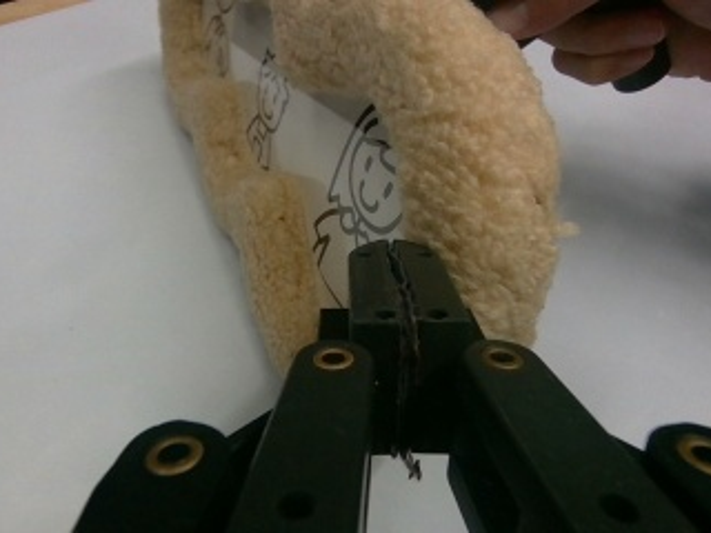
In terms of distance to the camera, between the thin white sheet seen at (x=345, y=185) and the spot at pixel (x=632, y=294) the larger belongs to the spot at pixel (x=632, y=294).
The depth of the spot at pixel (x=634, y=198) is 11.1 inches.
The camera is separated from the roll seen at (x=452, y=134) by 4.0 inches.
Seen from the camera, the spot at pixel (x=514, y=92) lies at a depth of 4.1 inches.
The spot at pixel (x=469, y=405) is at a depth of 2.8 inches.
